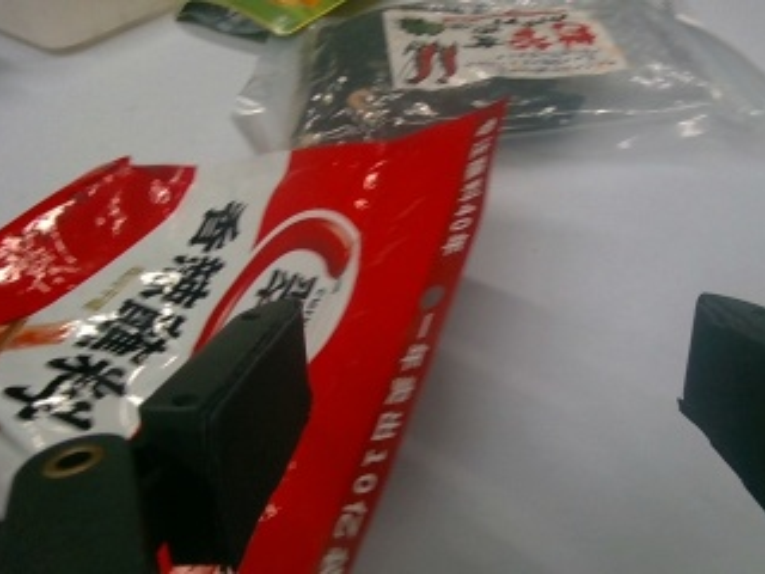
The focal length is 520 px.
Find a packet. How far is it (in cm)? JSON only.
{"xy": [589, 63], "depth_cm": 26.4}
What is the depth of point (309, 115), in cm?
25.4
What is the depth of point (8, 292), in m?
0.211
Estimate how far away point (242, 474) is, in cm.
6.8
